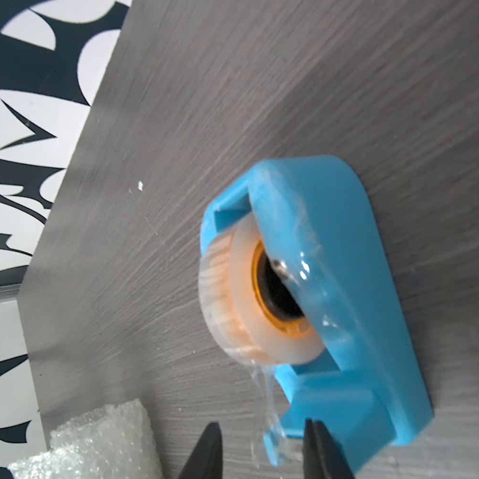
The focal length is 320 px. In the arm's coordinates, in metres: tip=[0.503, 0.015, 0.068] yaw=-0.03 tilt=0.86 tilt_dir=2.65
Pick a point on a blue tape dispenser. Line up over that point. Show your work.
Blue tape dispenser: at (349, 287)
Where the gripper would land: (326, 402)
Gap right in the picture ~ 0.009 m
Gap up in the picture ~ 0.040 m
Picture right, in the arm's axes = (cos(yaw), sin(yaw)) = (cos(-0.03), sin(-0.03)) = (1.000, -0.030)
Picture up, in the arm's axes = (-sin(yaw), cos(yaw)) = (0.030, 1.000)
Move = gap right * picture right + gap up * picture up = 0.009 * (1.000, -0.030) + 0.040 * (0.030, 1.000) = (0.010, 0.040) m
New position = tip + move = (0.503, 0.015) + (0.010, 0.040) = (0.513, 0.055) m
Length of the move = sqrt(0.010**2 + 0.040**2) = 0.041 m
Lined up before moving (within 0.02 m)? 0.041 >= 0.02, so no
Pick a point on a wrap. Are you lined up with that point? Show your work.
Wrap: at (97, 465)
Where the gripper would land: (326, 402)
Gap right in the picture ~ -0.175 m
Gap up in the picture ~ -0.108 m
Picture right, in the arm's axes = (cos(yaw), sin(yaw)) = (cos(-0.03), sin(-0.03)) = (1.000, -0.030)
Picture up, in the arm's axes = (-sin(yaw), cos(yaw)) = (0.030, 1.000)
Move = gap right * picture right + gap up * picture up = -0.175 * (1.000, -0.030) + (-0.108) * (0.030, 1.000) = (-0.178, -0.103) m
New position = tip + move = (0.503, 0.015) + (-0.178, -0.103) = (0.325, -0.088) m
Length of the move = sqrt((-0.178)**2 + (-0.103)**2) = 0.206 m
Lined up (within 0.02 m)? 0.206 >= 0.02, so no
